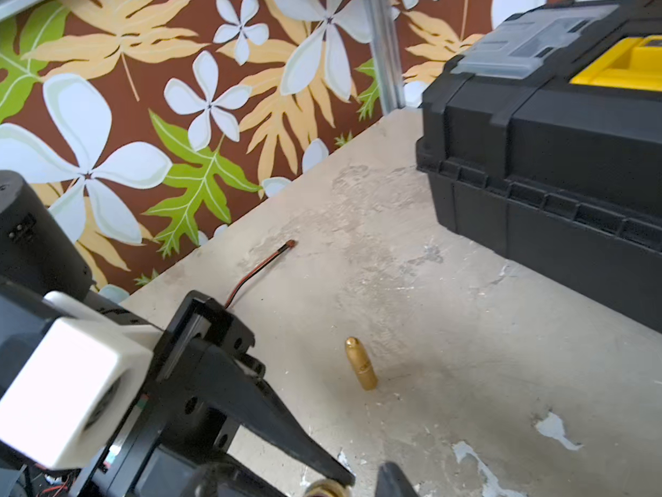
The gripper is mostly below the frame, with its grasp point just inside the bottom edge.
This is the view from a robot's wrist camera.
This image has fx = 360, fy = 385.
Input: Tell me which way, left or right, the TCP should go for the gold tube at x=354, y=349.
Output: right
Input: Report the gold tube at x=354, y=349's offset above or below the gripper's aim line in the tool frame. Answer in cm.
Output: down: 11.9 cm
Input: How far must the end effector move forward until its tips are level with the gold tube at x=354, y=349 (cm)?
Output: approx. 21.3 cm
